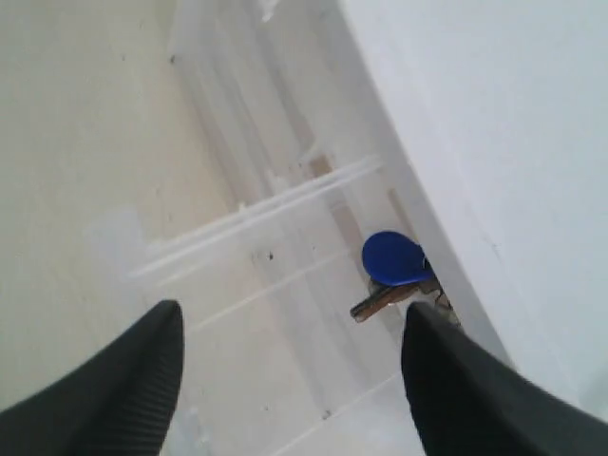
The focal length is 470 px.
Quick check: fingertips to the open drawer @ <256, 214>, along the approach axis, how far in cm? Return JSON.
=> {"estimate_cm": 28.5}
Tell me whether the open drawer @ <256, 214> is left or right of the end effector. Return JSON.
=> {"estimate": "left"}
